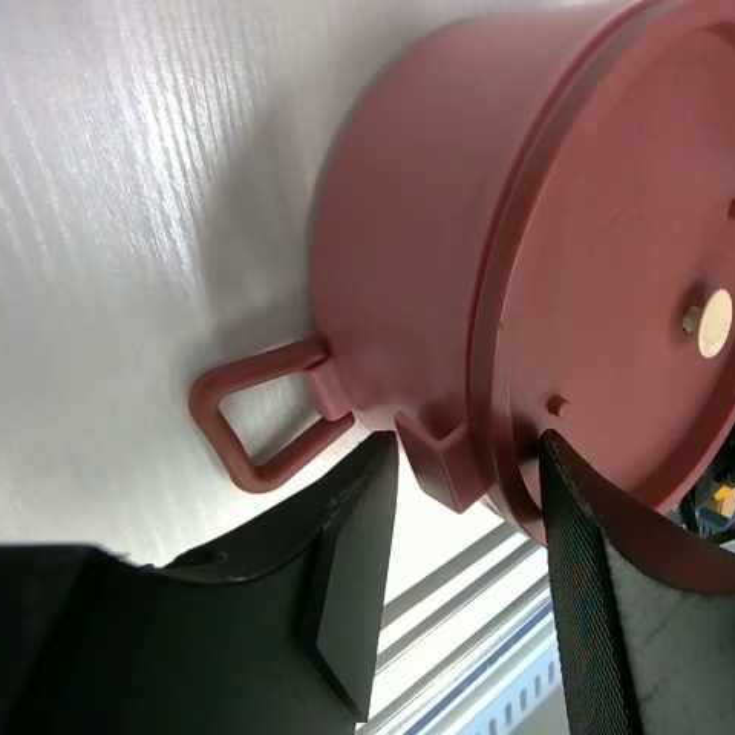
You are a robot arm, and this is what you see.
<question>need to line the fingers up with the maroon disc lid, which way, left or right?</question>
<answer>right</answer>
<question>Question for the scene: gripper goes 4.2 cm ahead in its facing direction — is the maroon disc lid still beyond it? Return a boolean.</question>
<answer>false</answer>
